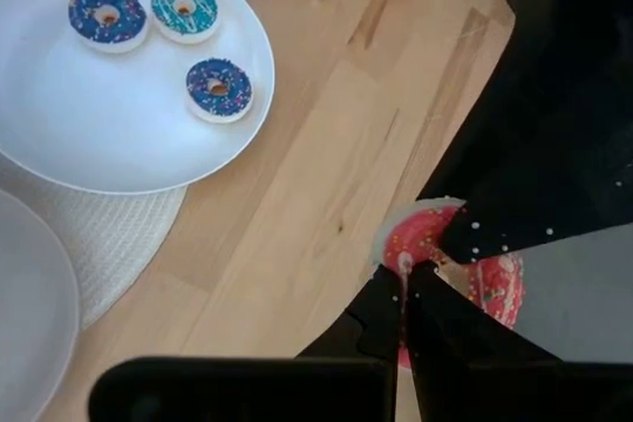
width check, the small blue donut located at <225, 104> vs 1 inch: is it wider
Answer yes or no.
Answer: yes
